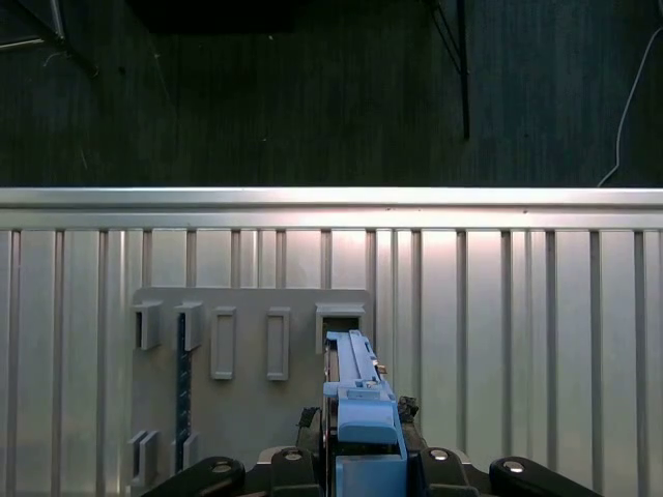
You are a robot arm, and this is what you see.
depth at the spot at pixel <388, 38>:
120.2 centimeters
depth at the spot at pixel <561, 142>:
120.4 centimeters
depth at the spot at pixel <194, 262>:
36.2 centimeters
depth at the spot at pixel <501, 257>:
36.2 centimeters
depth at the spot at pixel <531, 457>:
35.5 centimeters
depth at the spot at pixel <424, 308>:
35.9 centimeters
